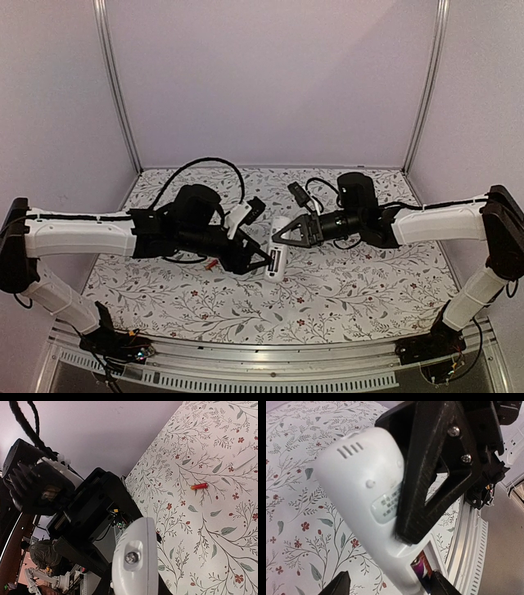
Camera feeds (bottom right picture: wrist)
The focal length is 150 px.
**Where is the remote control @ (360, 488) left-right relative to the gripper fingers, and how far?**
1.2 centimeters left

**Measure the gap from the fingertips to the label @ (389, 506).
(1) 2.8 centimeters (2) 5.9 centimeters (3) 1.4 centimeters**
(2) 5.9 centimeters

